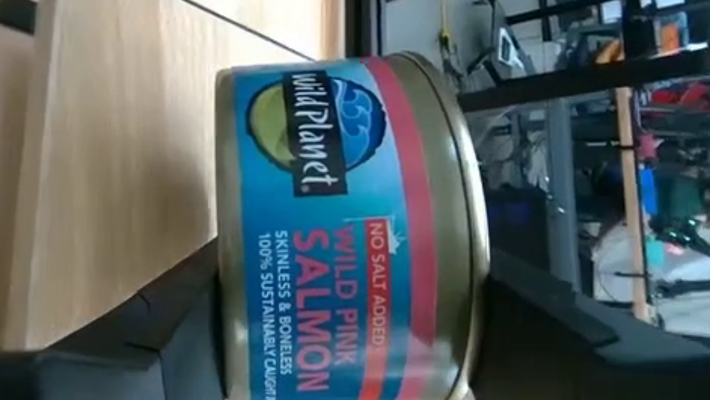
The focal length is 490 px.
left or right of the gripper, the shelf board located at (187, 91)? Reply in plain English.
From the hand's current position, the shelf board is to the left.

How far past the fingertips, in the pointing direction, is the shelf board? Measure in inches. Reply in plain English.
Ignoring sideways offset, the shelf board is ahead of the fingertips along the approach axis by 2.3 inches.

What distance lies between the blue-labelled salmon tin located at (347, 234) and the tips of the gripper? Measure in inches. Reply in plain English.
From the fingertips, the distance to the blue-labelled salmon tin comes to 1.2 inches.

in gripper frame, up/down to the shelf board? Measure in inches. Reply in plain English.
To line the gripper up with the shelf board in its own frame, it must move 0.9 inches up.

